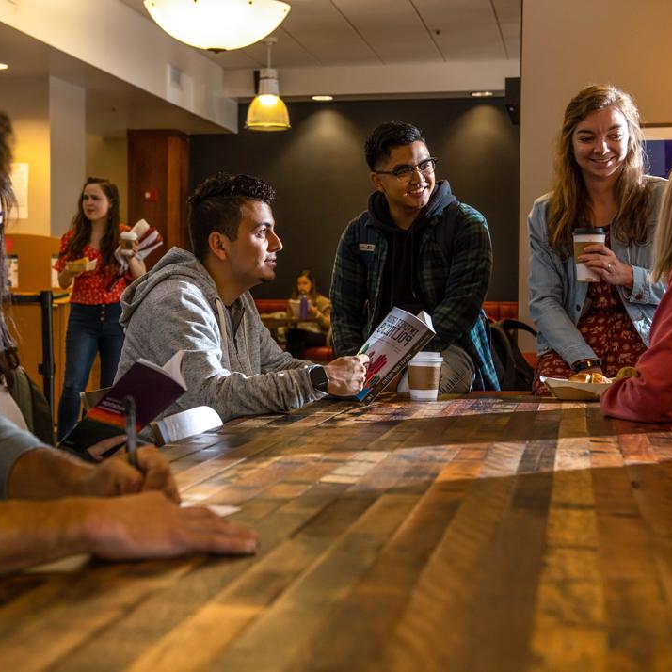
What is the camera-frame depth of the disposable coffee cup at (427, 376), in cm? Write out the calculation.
Opposite edges: (425, 351), (425, 401)
Actual span across the line of sight: about 13.2 cm
Apparent span = 401 - 351 = 50 px
Focal length: about 1040 px
Depth = focal length * actual span / apparent span = 1040 * 13.2 / 50 = 274.6 cm
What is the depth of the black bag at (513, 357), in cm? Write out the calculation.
Opposite edges: (511, 319), (512, 391)
Actual span across the line of sight: about 30.4 cm
Apparent span = sqrt((512 - 511)^2 + (391 - 319)^2) = 72 px
Depth = focal length * actual span / apparent span = 1040 * 30.4 / 72 = 439.1 cm
